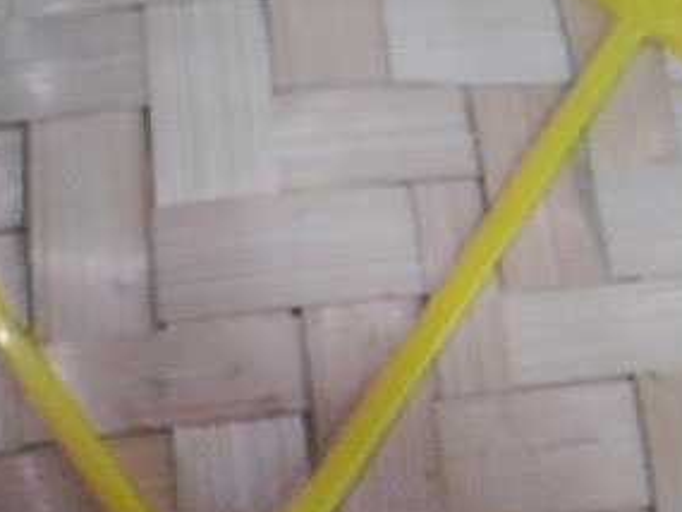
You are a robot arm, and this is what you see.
In the depth comparison of the point at (89, 415) and the point at (597, 104), the closer one is the point at (89, 415).
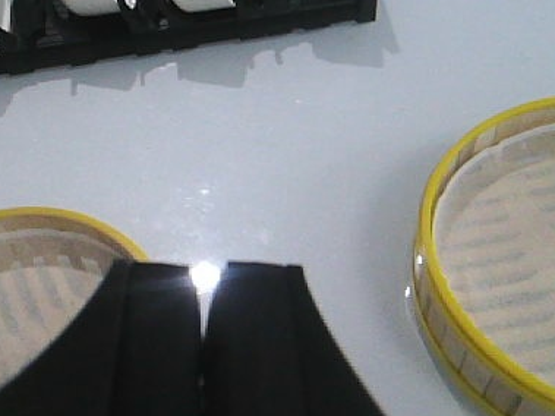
In the depth comparison of the point at (258, 145) and the point at (150, 317), the closer one is the point at (150, 317).
